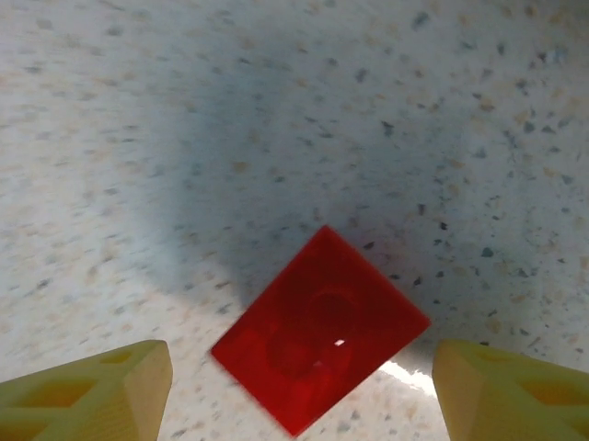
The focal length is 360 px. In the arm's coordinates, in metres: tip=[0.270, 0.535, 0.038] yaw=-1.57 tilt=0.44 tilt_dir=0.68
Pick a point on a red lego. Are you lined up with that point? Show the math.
Red lego: pixel (320, 326)
Spot straight below the gripper: (301, 357)
Gap right in the image ≈ 0.007 m
Gap up in the image ≈ 0.011 m
Image right, in the arm's axes = (cos(yaw), sin(yaw)) = (cos(-1.57), sin(-1.57)) = (0.001, -1.000)
Image up, in the arm's axes = (-sin(yaw), cos(yaw)) = (1.000, 0.001)
Move = gap right · image right + gap up · image up = 0.007 · (0.001, -1.000) + 0.011 · (1.000, 0.001) = (0.011, -0.007) m
New position = tip + move = (0.270, 0.535) + (0.011, -0.007) = (0.281, 0.528) m
Length of the move = √(0.011² + (-0.007)²) = 0.013 m
Lined up (within 0.02 m)? 0.013 < 0.02, so yes
